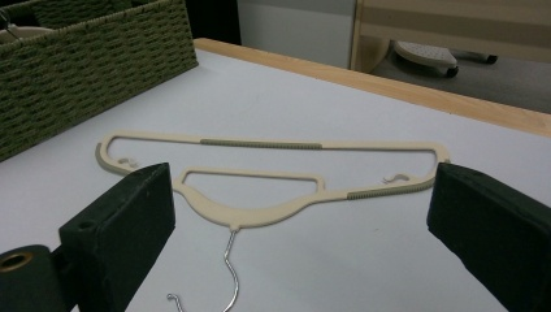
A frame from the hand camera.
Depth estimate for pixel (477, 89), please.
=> 1527 mm
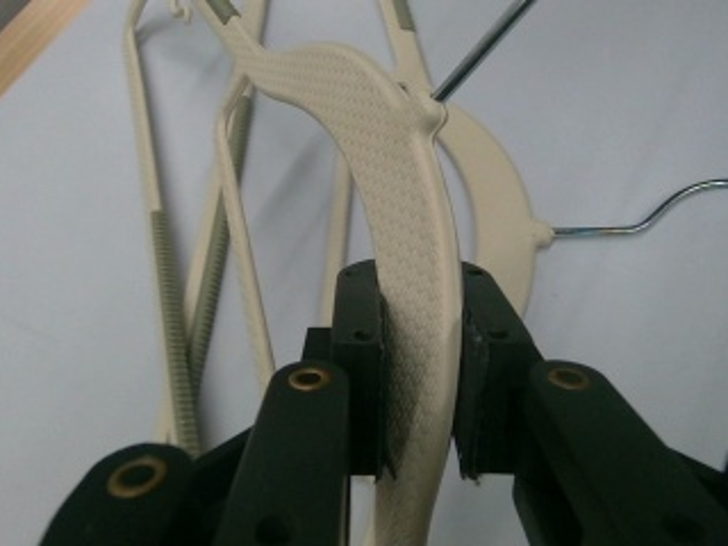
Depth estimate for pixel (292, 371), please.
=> 72 mm
